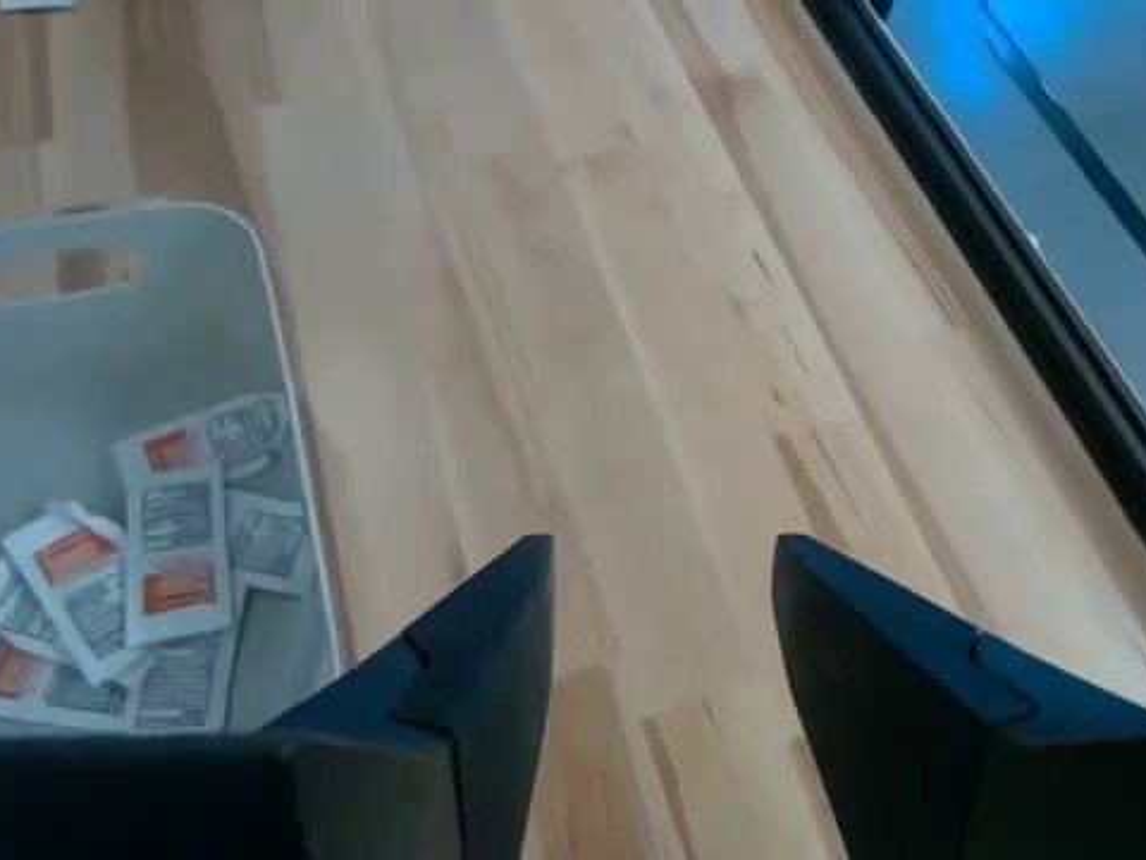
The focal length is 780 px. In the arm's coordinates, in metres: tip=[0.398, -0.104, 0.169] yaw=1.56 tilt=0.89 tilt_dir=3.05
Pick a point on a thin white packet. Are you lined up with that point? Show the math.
Thin white packet: pixel (175, 500)
Spot straight below the gripper: (585, 742)
Gap right in the image ≈ -0.148 m
Gap up in the image ≈ 0.075 m
Image right, in the arm's axes = (cos(yaw), sin(yaw)) = (cos(1.56), sin(1.56)) = (0.011, 1.000)
Image up, in the arm's axes = (-sin(yaw), cos(yaw)) = (-1.000, 0.011)
Move = gap right × image right + gap up × image up = -0.148 × (0.011, 1.000) + 0.075 × (-1.000, 0.011) = (-0.077, -0.147) m
New position = tip + move = (0.398, -0.104) + (-0.077, -0.147) = (0.321, -0.251) m
Distance to move = √((-0.077)² + (-0.147)²) = 0.166 m
Lined up (within 0.02 m)? 0.166 ≥ 0.02, so no
